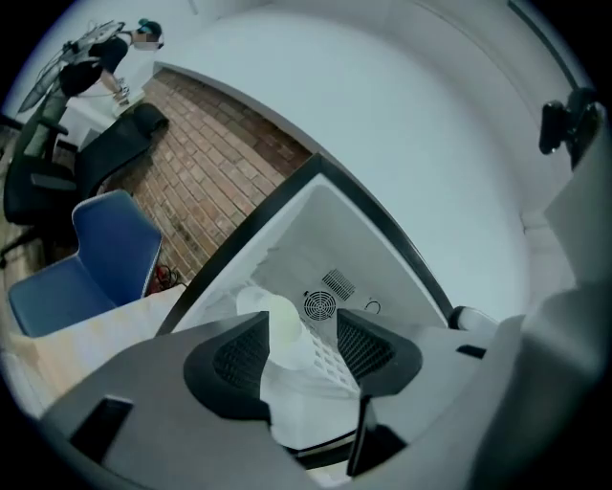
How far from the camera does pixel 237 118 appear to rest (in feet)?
1.77

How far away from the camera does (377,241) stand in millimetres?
159

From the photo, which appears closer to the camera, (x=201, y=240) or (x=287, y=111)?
(x=287, y=111)

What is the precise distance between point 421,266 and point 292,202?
0.17 meters

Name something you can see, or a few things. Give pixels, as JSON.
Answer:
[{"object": "plate", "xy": [284, 323]}]

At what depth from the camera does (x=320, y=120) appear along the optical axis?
0.43 m

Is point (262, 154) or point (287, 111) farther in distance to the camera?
point (262, 154)

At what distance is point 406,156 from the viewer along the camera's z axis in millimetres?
450

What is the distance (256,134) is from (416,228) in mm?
772

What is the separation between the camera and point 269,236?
0.17 meters

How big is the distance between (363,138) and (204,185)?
0.69 metres

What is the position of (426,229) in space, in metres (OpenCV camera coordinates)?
(0.455, -0.052, 0.458)

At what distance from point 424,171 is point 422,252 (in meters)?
0.33

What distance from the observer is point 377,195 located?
0.44m

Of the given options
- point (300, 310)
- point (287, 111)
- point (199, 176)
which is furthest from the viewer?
point (199, 176)

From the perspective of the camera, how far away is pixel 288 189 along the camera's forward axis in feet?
0.49

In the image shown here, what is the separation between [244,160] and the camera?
547 millimetres

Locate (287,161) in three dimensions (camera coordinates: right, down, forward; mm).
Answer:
(-80, -342, 555)
